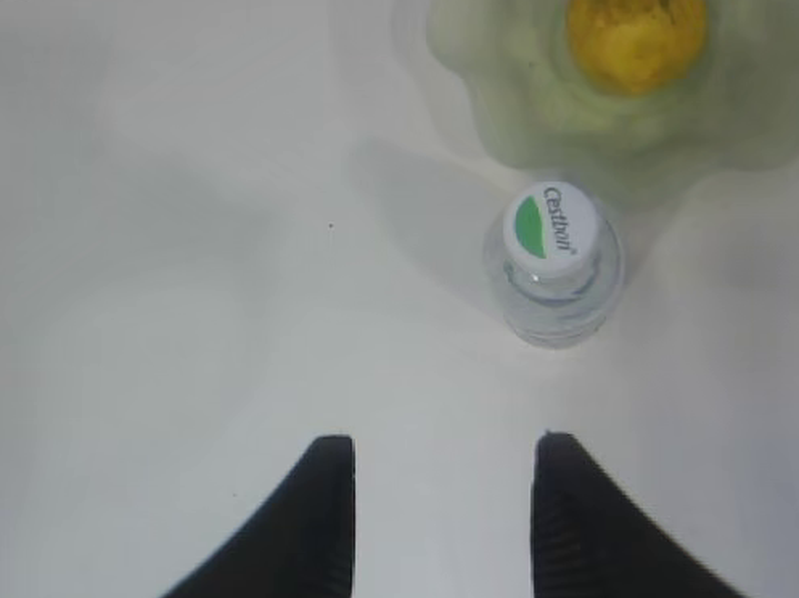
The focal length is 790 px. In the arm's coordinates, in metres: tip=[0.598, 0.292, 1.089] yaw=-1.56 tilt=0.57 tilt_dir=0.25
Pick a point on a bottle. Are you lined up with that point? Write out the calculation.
Bottle: pixel (552, 249)
Spot straight below the gripper: (520, 449)
Error right in the image ≈ 0.019 m
Error up in the image ≈ 0.069 m
Image right, in the arm's axes = (cos(yaw), sin(yaw)) = (cos(-1.56), sin(-1.56)) = (0.011, -1.000)
Image up, in the arm's axes = (-sin(yaw), cos(yaw)) = (1.000, 0.011)
Move = error right * image right + error up * image up = 0.019 * (0.011, -1.000) + 0.069 * (1.000, 0.011) = (0.069, -0.018) m
Goal = tip + move = (0.598, 0.292) + (0.069, -0.018) = (0.667, 0.274) m
Distance to move = sqrt(0.069^2 + (-0.018)^2) = 0.071 m
Lined up (within 0.02 m)? 0.071 >= 0.02, so no
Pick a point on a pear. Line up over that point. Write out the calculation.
Pear: pixel (639, 16)
Spot straight below the gripper: (520, 449)
Error right in the image ≈ 0.063 m
Error up in the image ≈ 0.209 m
Image right, in the arm's axes = (cos(yaw), sin(yaw)) = (cos(-1.56), sin(-1.56)) = (0.011, -1.000)
Image up, in the arm's axes = (-sin(yaw), cos(yaw)) = (1.000, 0.011)
Move = error right * image right + error up * image up = 0.063 * (0.011, -1.000) + 0.209 * (1.000, 0.011) = (0.210, -0.061) m
Goal = tip + move = (0.598, 0.292) + (0.210, -0.061) = (0.808, 0.231) m
Distance to move = sqrt(0.210^2 + (-0.061)^2) = 0.219 m
Lined up before moving (within 0.02 m)? 0.219 >= 0.02, so no
